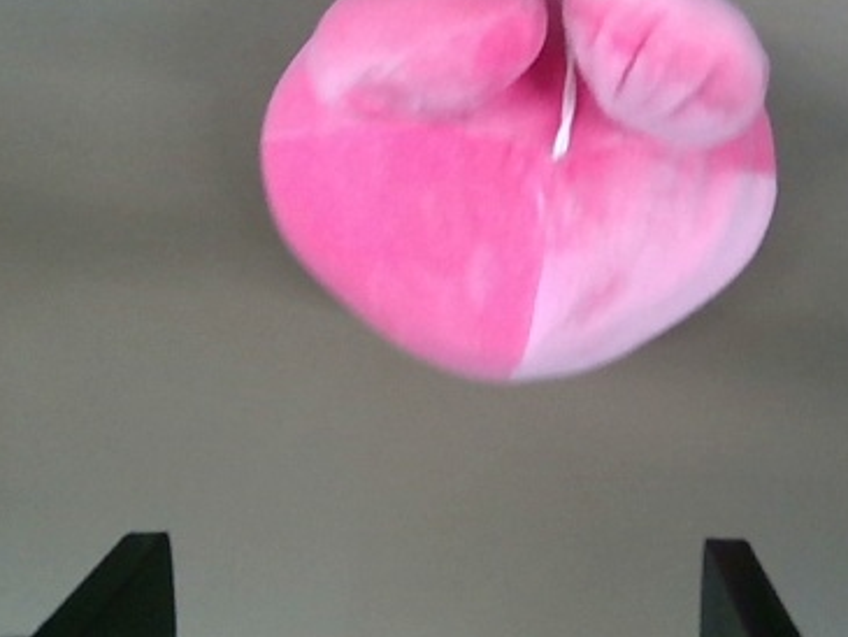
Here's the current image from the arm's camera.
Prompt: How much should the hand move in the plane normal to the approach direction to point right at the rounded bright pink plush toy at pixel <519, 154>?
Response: Right 1.5 cm, up 7.1 cm

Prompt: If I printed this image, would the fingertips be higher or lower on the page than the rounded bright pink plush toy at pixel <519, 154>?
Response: Lower

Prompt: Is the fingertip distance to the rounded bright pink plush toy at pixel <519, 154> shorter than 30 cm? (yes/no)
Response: Yes

